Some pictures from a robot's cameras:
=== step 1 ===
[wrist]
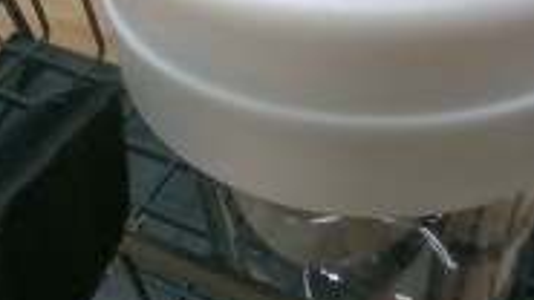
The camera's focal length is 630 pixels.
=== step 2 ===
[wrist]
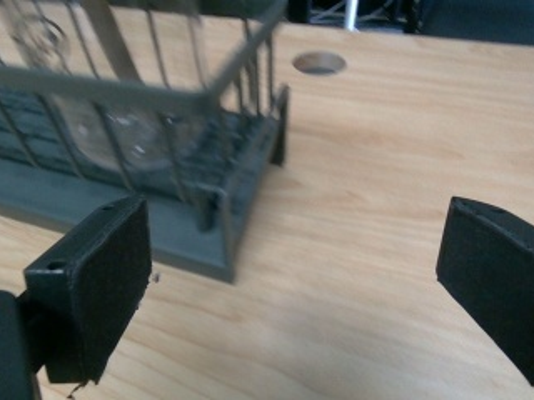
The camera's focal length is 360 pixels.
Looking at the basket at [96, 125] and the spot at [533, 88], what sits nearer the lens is the basket at [96, 125].
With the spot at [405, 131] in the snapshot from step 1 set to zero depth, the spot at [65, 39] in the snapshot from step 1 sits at 244 mm.
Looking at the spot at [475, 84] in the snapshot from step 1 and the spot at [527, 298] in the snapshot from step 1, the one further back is the spot at [527, 298] in the snapshot from step 1.
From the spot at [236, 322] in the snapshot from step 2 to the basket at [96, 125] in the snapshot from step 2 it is 103 mm.
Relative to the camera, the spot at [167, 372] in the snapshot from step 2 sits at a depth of 150 mm.
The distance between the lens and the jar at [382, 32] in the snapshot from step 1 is 63 mm.
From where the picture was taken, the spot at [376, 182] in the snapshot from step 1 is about 76 mm away.
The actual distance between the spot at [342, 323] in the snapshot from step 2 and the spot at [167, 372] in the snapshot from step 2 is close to 78 mm.
